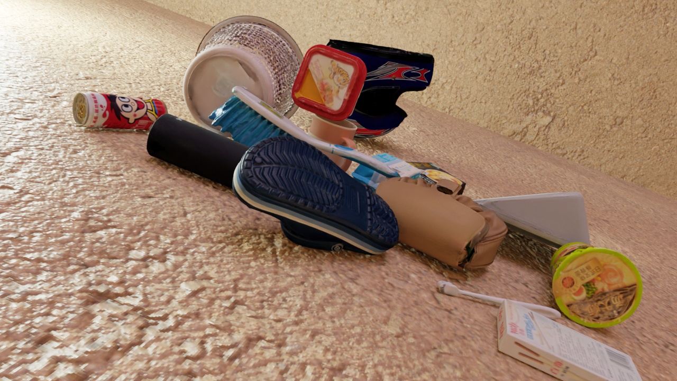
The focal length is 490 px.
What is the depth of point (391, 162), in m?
0.882
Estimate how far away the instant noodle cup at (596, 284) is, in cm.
71.6
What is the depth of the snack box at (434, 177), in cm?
104.2
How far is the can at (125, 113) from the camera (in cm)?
77.3
